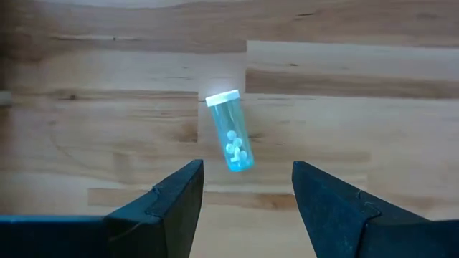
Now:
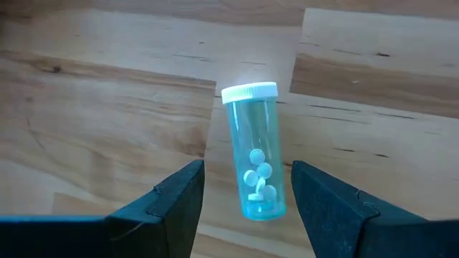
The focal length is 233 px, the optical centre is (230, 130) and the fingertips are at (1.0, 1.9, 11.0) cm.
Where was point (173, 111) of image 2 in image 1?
[171, 115]
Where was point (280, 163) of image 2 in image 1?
[247, 137]
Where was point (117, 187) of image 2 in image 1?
[139, 174]
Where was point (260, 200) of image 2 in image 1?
[238, 160]
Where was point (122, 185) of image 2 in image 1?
[142, 172]
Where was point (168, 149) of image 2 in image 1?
[170, 141]
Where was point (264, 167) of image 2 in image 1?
[236, 140]
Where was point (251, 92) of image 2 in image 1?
[225, 97]
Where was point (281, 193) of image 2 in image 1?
[250, 154]
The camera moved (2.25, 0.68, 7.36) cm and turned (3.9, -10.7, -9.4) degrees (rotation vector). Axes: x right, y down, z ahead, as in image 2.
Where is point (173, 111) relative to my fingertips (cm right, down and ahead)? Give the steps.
Match in image 1: (171, 115)
Lens distortion: small
Corrected for the turn = (171, 115) rotated by (-3.9, 10.7, 9.4) degrees = (217, 125)
Parallax in x = 217 - 173 = 44 px
Pixels from centre = 217 - 230 = -13 px
Depth = (focal length * move right - pixels from centre * move ahead) / parallax = (233 * 2.25 - (-13) * 7.36) / 44 = (524.25 - (-95.68)) / 44 = 619.93 / 44 = 14.1 cm
Right of the camera = (x - centre x) * depth / focal length = (173 - 230) * 14.1 / 233 = -3.4 cm
Down from the camera = (y - centre y) * depth / focal length = (111 - 130) * 14.1 / 233 = -1.1 cm
Offset = (right, down, depth) - fingertips = (-3.4, -1.1, 14.1) - (1.0, 1.9, 11.0) = (-4.4, -3.0, 3.1) cm
Between the fingers? no
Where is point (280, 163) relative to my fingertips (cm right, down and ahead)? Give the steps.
Match in image 1: (247, 137)
Lens distortion: small
Corrected for the turn = (247, 137) rotated by (-3.9, 10.7, 9.4) degrees = (289, 160)
Parallax in x = 289 - 280 = 9 px, too small to triangulate
Depth ~ 11.8 cm
Right of the camera = (x - centre x) * depth / focal length = (280 - 230) * 11.8 / 233 = 2.5 cm
Down from the camera = (y - centre y) * depth / focal length = (163 - 130) * 11.8 / 233 = 1.7 cm
Offset = (right, down, depth) - fingertips = (2.5, 1.7, 11.8) - (1.0, 1.9, 11.0) = (1.5, -0.2, 0.8) cm
Between the fingers? maybe
